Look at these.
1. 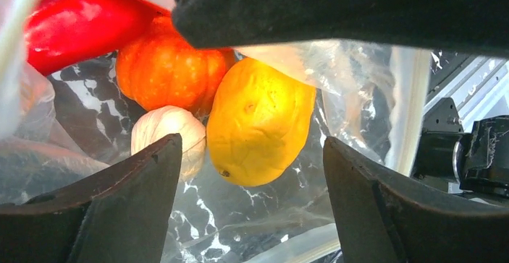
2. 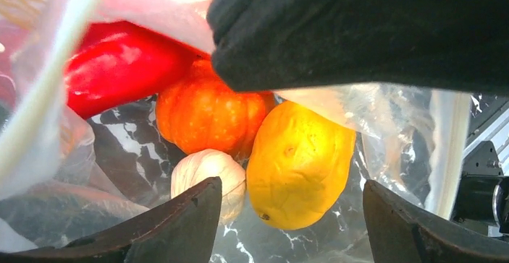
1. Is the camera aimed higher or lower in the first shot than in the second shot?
lower
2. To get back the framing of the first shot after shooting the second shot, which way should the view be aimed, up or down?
down
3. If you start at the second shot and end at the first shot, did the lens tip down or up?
down
